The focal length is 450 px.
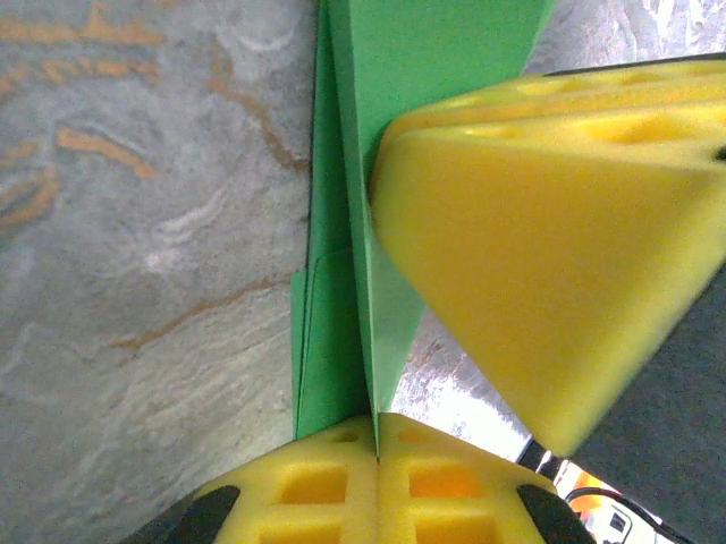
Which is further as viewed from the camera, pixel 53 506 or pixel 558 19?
pixel 558 19

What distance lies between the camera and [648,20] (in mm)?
158

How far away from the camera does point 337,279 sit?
0.231 feet

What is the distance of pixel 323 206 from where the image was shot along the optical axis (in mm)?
63

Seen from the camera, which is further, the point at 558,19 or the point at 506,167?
the point at 558,19

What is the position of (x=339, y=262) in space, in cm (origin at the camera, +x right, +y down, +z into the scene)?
(-0.4, -0.2, 7.0)

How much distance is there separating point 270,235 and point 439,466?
0.145 ft

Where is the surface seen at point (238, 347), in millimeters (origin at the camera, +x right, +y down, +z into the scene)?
(-18, 10, 60)

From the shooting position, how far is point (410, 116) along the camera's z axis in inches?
2.53

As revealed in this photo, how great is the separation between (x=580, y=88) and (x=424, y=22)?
2.6cm

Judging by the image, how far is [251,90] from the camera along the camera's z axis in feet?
0.16

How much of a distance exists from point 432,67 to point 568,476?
31.7 cm

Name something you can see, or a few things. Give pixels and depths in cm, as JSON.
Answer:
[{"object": "paper", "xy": [342, 285], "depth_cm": 7.2}]

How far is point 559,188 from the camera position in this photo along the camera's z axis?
0.138 feet

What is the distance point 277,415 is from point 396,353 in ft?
0.10

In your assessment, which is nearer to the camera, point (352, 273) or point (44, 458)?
point (44, 458)

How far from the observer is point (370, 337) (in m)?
0.07

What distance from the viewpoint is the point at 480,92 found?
0.247 feet
